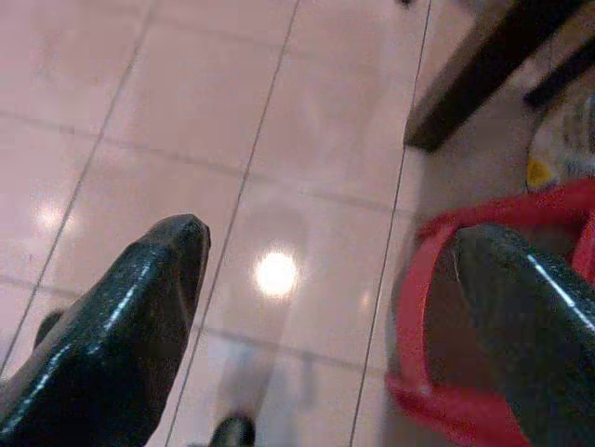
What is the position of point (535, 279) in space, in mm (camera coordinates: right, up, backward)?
(44, -11, -70)

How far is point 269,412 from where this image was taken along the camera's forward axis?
632 millimetres

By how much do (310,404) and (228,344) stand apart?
0.172 metres

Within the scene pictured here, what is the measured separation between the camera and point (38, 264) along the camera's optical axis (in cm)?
66.3

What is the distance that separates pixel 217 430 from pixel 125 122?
23.05 inches

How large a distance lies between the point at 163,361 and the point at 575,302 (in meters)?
0.074

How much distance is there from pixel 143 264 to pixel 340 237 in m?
0.658

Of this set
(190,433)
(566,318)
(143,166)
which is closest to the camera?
(566,318)

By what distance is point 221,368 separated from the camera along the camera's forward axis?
25.27 inches

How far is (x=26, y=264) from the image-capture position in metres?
0.661

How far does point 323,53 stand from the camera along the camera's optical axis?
81.7cm

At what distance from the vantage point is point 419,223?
2.400 ft

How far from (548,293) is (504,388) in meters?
0.027

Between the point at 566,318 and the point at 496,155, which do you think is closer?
the point at 566,318

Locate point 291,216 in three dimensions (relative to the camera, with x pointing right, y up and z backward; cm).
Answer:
(-1.3, 0.6, -72.2)

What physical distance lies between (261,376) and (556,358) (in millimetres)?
637

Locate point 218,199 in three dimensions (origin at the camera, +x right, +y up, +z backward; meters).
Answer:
(-0.150, 0.037, -0.720)

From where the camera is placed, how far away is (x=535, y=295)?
0.225 feet

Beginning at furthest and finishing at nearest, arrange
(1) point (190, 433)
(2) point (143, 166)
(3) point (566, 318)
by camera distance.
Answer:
(2) point (143, 166)
(1) point (190, 433)
(3) point (566, 318)

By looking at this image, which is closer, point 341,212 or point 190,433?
point 190,433

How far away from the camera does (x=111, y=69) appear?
780 millimetres

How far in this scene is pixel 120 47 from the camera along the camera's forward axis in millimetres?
796
